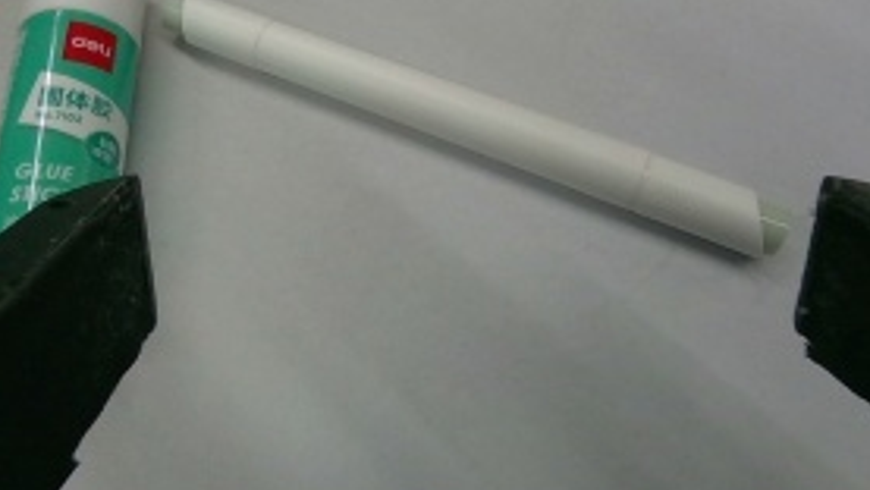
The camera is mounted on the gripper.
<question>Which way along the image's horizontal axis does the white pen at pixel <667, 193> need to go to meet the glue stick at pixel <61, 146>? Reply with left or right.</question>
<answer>left</answer>
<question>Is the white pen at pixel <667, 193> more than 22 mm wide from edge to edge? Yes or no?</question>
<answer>no</answer>
